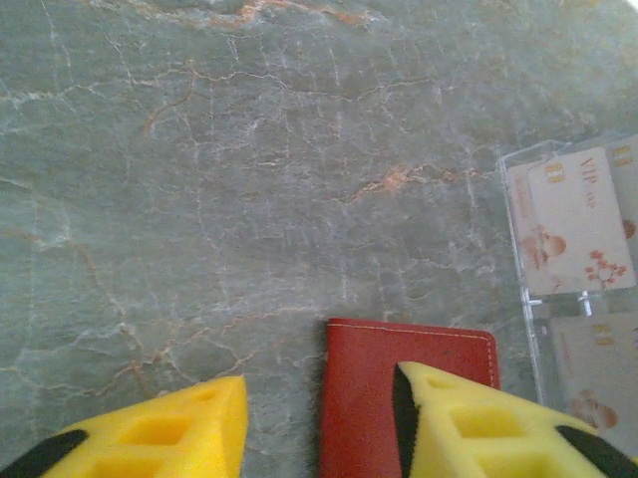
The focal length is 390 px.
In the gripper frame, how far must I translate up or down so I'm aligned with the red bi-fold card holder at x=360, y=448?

Down 7 cm.

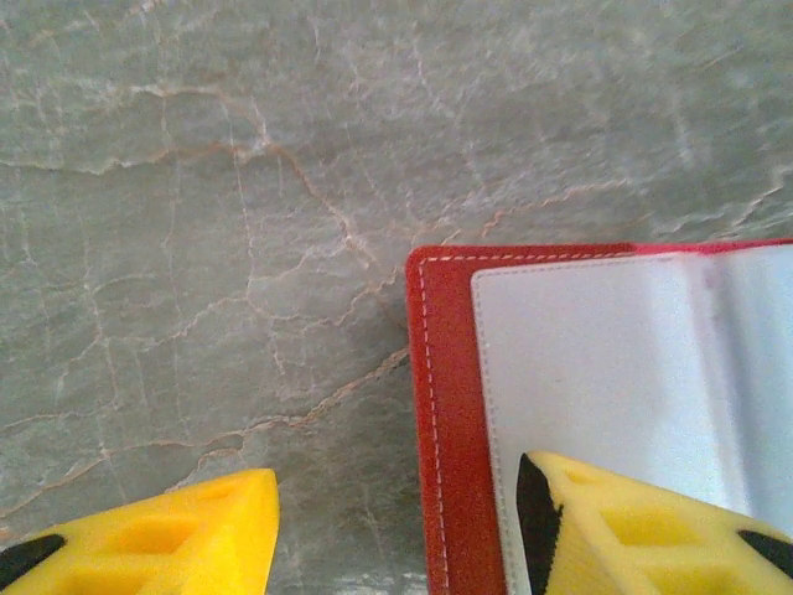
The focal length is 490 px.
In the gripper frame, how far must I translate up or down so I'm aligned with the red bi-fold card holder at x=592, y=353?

Up 1 cm.

